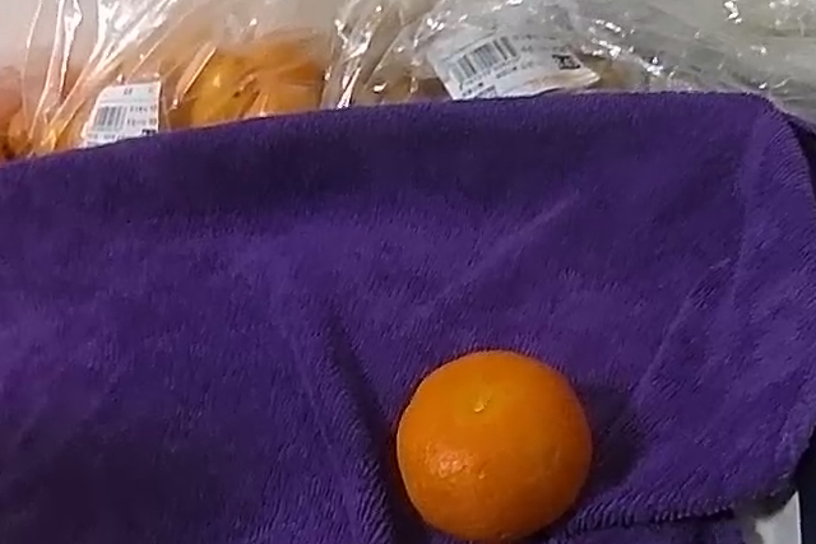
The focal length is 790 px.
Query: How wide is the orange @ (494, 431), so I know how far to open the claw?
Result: 0.039 m, roughly.
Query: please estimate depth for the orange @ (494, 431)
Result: Looks like 0.149 m.
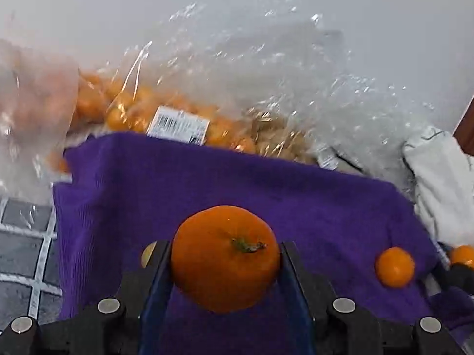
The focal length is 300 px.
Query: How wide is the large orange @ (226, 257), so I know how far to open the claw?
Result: 0.040 m, roughly.
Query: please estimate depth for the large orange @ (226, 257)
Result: Looks like 0.101 m.
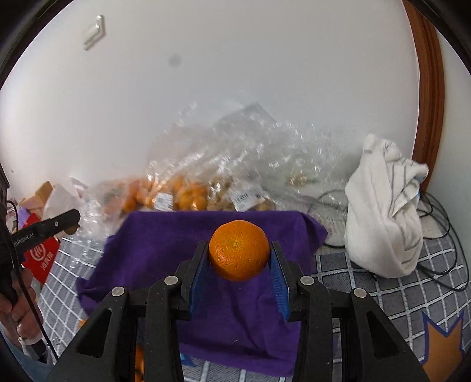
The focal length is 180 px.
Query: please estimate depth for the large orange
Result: Looks like 0.104 m.
